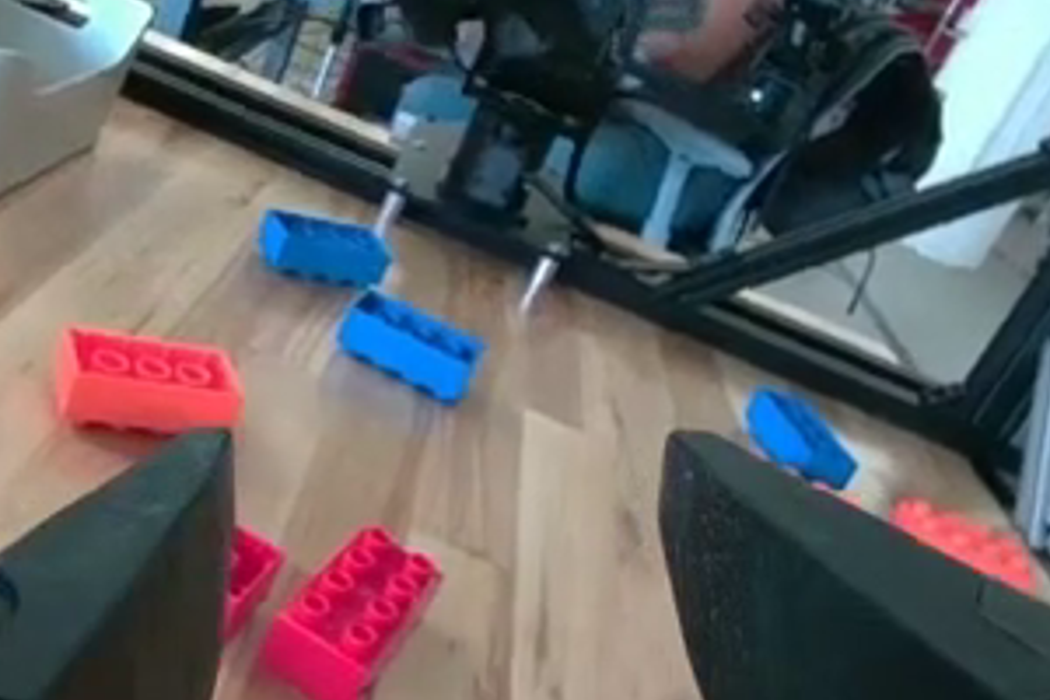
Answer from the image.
Q1. Any idea how wide the red block at (344, 624) is (centimeters)? No need to be exact. Answer in JSON.
A1. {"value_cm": 3}

